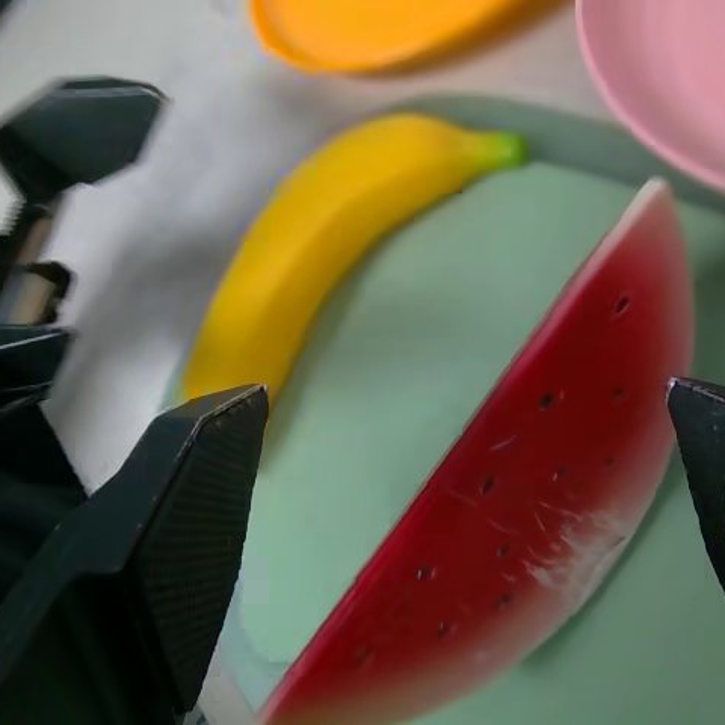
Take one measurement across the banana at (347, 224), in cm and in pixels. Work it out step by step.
Real size: about 13.2 cm
Edges: (184, 383), (450, 125)
Apparent size = sqrt((450 - 184)^2 + (383 - 125)^2) = 371 px
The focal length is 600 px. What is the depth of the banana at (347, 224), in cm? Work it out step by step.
Depth = focal length * real size / apparent size = 600 * 13.2 / 371 = 21.3 cm
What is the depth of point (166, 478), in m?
0.065
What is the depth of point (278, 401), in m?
0.234
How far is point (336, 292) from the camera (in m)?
0.233
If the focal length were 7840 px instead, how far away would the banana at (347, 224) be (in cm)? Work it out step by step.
Depth = focal length * real size / apparent size = 7840 * 13.2 / 371 = 278.9 cm
